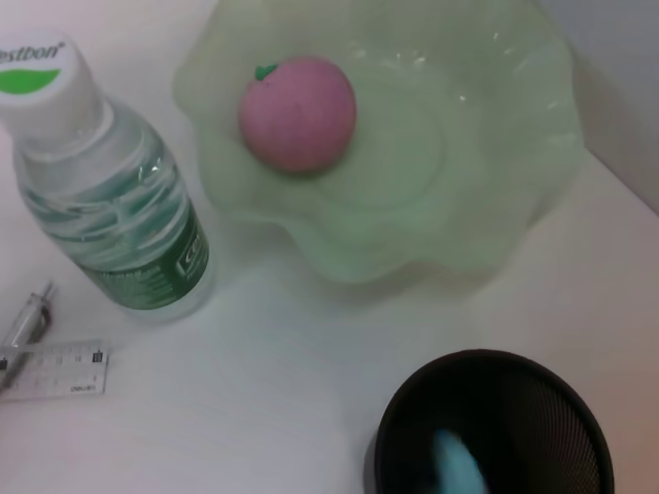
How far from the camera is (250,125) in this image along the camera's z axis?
339mm

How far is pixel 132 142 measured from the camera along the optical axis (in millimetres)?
227

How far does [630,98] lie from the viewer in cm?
33.6

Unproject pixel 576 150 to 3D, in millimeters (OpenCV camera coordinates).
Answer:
(124, -51, 325)

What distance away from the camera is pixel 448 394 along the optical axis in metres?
0.26

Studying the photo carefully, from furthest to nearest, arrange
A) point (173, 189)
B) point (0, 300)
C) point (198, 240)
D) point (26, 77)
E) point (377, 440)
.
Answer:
point (0, 300)
point (198, 240)
point (173, 189)
point (377, 440)
point (26, 77)

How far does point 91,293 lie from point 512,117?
0.839 feet

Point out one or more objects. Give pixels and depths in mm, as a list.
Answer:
- pink peach [299,111]: 327 mm

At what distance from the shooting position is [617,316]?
1.132ft

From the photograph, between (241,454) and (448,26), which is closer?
(241,454)

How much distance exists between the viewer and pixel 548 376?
0.748 feet

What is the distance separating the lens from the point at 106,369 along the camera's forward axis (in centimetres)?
32.8

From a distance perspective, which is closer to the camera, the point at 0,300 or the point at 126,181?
the point at 126,181

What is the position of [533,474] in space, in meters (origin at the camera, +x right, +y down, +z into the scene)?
(0.078, 0.089, 0.248)

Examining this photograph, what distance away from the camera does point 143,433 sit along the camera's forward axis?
0.32 meters

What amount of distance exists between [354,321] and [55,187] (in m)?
0.17

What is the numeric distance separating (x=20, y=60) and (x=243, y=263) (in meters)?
0.18

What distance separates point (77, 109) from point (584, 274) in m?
0.28
